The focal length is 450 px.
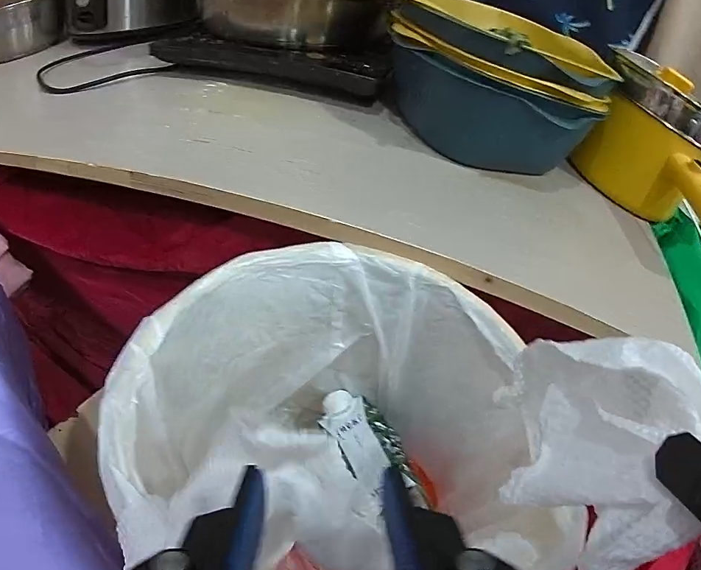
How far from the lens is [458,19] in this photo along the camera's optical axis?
1.050ft

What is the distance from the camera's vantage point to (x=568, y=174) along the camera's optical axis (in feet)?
1.593

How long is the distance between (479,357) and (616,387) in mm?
170

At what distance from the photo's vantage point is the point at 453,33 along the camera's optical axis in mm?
332

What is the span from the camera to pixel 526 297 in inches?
12.01

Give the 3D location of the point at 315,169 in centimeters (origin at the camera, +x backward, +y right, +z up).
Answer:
(-36.0, -2.7, 9.5)

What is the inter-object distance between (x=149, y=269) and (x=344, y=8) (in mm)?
353

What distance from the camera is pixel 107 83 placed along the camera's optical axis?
45.8 centimetres

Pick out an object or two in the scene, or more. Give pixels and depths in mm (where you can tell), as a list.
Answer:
- white paper towel (306, 462)
- white plastic bag (203, 389): 295 mm
- counter (321, 175): 354 mm

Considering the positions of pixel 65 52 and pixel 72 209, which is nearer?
pixel 72 209

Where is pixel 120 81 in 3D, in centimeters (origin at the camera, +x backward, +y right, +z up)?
(-46.5, -27.1, 26.1)

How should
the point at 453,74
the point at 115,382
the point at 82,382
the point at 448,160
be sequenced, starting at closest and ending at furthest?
the point at 115,382 → the point at 453,74 → the point at 448,160 → the point at 82,382

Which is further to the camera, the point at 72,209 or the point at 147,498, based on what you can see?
the point at 72,209

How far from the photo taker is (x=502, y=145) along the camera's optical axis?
393mm

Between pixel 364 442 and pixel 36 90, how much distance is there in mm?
577

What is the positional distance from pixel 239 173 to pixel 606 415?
0.974ft

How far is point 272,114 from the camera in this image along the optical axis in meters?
0.427

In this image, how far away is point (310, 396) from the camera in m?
0.383
